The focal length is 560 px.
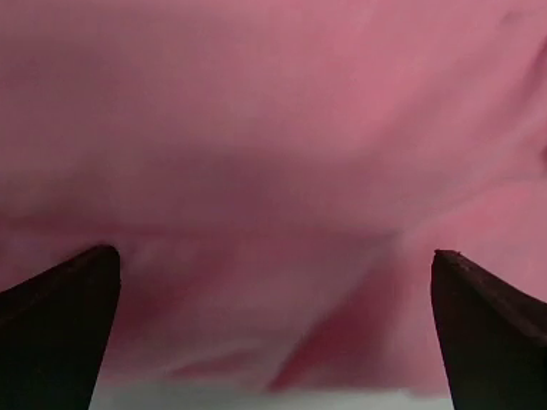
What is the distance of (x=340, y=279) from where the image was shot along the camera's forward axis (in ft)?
0.600

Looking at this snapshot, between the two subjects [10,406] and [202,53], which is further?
[202,53]

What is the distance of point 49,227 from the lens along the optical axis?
0.509 feet

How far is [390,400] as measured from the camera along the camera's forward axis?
20.6 centimetres

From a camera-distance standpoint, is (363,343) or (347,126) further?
(363,343)

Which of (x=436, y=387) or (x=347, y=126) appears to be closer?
(x=347, y=126)

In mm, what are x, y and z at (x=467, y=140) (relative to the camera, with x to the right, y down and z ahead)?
(63, -21, 178)

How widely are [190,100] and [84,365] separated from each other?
2.84 inches

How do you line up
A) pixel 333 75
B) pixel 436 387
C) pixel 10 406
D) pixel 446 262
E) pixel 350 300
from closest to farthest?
pixel 10 406
pixel 446 262
pixel 333 75
pixel 350 300
pixel 436 387

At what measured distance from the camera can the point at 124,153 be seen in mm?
153

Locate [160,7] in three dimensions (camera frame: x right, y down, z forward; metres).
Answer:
(-0.029, -0.050, 0.143)

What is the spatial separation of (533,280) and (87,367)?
0.518ft

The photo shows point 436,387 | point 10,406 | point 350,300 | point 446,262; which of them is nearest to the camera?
point 10,406

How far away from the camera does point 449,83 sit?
0.170 metres

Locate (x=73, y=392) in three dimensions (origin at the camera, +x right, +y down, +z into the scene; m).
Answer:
(-0.043, 0.041, 0.123)

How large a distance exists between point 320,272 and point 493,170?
6.7 cm

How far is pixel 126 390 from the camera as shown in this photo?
177 millimetres

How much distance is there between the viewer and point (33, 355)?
10.5 centimetres

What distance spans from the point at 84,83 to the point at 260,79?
0.152 ft

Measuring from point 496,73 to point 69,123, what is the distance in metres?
0.128

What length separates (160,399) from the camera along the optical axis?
18.1cm

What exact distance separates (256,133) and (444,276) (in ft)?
0.213

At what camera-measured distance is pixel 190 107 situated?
0.154 meters
